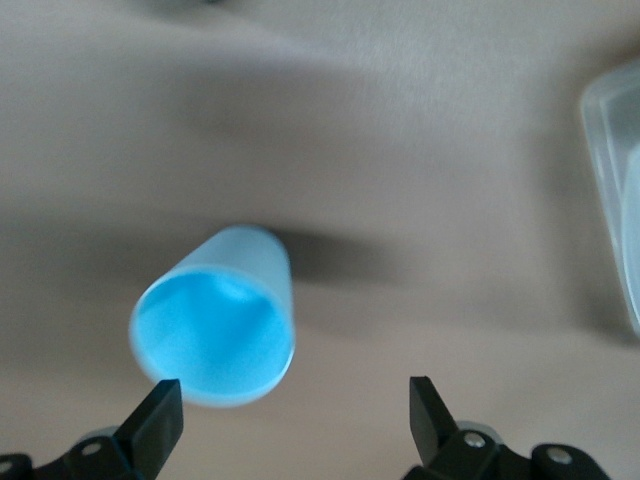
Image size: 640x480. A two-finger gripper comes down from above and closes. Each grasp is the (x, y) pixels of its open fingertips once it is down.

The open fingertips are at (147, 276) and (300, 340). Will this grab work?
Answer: Yes

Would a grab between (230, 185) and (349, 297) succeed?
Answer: No

